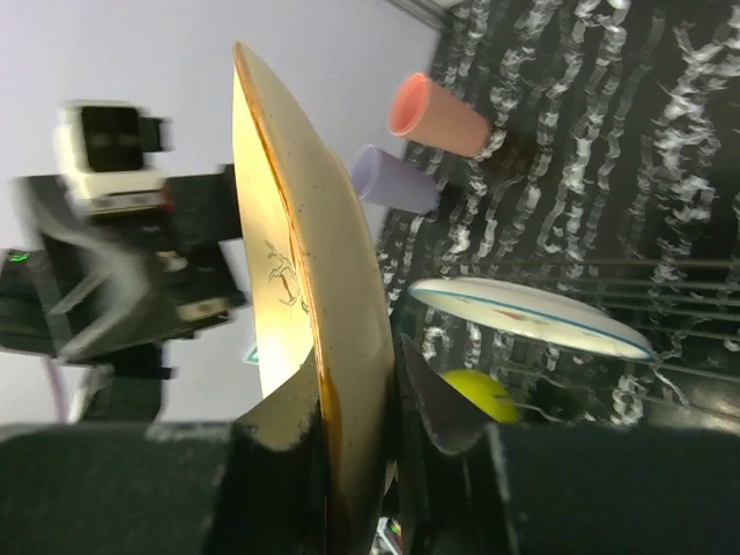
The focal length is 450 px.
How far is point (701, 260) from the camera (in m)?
0.388
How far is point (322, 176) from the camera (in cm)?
11.3
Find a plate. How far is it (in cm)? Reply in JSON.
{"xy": [517, 309], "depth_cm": 31.7}
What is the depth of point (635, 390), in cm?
41.4
